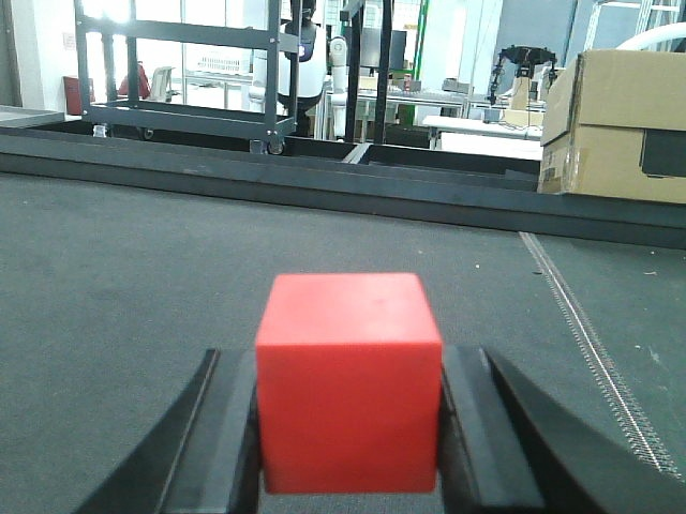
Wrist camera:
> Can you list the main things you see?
Red block, dark gripper fingers, dark work surface, cardboard boxes, metal frame, lab equipment
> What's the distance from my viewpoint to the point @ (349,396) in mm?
The point @ (349,396) lies at roughly 94 mm from the camera.
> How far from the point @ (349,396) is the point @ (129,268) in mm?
Measured point to point, the point @ (129,268) and the point @ (349,396) are 678 mm apart.
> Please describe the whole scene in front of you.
A red block sits close to the camera, between two dark gripper fingers, over a dark, flat surface. Beyond the surface's raised edge are brown cardboard packaging on the right and a grey metal frame on the left. Further back is a bright room with tables, robotic equipment and large windows or panels.
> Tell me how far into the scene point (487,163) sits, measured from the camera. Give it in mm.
Point (487,163) appears at a camera distance of 1754 mm.
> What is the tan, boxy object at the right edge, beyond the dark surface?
Cardboard packaging
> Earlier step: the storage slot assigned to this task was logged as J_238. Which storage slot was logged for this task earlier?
The storage slot logged earlier was J_238.
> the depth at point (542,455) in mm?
Point (542,455) lies at roughly 77 mm from the camera.
